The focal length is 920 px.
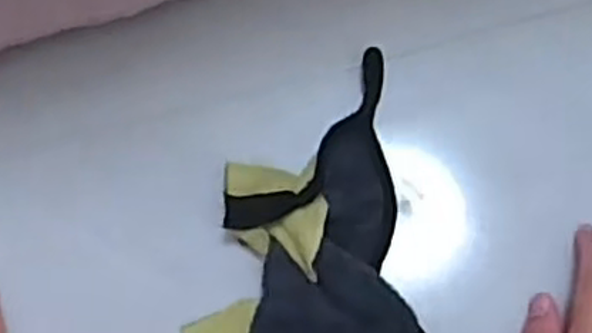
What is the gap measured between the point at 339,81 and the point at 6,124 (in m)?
0.20

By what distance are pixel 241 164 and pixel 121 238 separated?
0.08 meters

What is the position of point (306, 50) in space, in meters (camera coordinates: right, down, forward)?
(0.006, -0.068, 0.544)

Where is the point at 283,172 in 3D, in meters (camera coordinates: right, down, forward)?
(-0.007, 0.004, 0.523)

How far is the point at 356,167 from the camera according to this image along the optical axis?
20.64 inches

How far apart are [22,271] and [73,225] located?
3.8cm

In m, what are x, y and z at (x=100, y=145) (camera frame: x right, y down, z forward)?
(-0.113, -0.012, 0.532)

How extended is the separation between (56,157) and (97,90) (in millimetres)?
45

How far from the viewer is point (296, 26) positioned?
54.8 cm

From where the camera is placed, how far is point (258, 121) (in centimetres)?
53.6

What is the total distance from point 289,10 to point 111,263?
0.18 m

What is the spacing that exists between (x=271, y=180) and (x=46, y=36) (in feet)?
0.51

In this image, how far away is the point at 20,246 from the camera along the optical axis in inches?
20.63

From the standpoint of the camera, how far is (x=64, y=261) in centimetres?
52.2

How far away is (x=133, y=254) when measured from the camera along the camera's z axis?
52.2 centimetres

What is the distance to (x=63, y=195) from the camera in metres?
0.53

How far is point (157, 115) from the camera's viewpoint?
1.754ft

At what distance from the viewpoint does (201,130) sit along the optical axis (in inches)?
21.04
